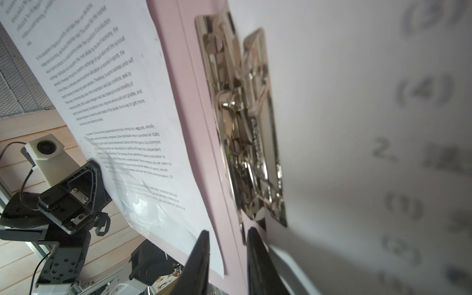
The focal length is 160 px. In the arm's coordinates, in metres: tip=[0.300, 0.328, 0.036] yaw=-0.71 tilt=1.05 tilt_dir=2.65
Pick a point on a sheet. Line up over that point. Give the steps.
Sheet: at (89, 46)
Where the gripper would land: (242, 226)
Gap right in the picture ≈ -0.129 m
Gap up in the picture ≈ 0.078 m
Picture right, in the arm's axes = (cos(yaw), sin(yaw)) = (cos(-0.71), sin(-0.71)) = (0.758, -0.652)
Picture up, in the arm's axes = (-sin(yaw), cos(yaw)) = (0.652, 0.758)
Move = gap right × picture right + gap up × picture up = -0.129 × (0.758, -0.652) + 0.078 × (0.652, 0.758) = (-0.047, 0.143) m
Target = tip + move = (0.300, 0.328) + (-0.047, 0.143) = (0.253, 0.471) m
Length of the move = √((-0.047)² + 0.143²) = 0.151 m
Already lined up (within 0.02 m)? 0.151 ≥ 0.02, so no
